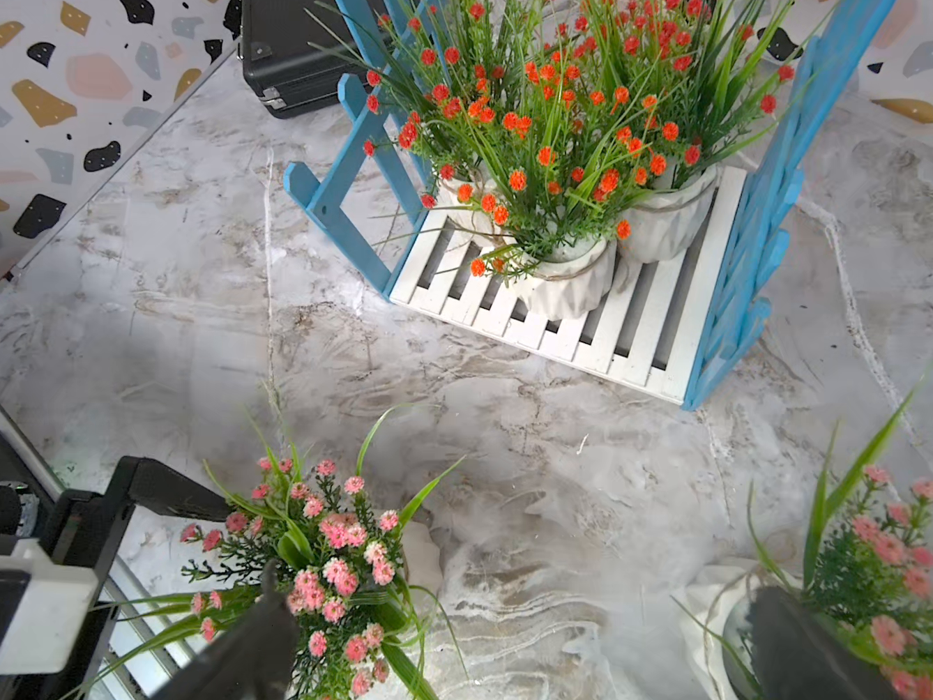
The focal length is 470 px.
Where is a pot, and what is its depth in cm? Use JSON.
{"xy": [559, 290], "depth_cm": 35.4}
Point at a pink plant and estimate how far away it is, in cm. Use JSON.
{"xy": [890, 638], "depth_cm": 15.9}
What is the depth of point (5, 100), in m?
0.521
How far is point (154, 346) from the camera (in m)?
0.476
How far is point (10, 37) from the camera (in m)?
0.500
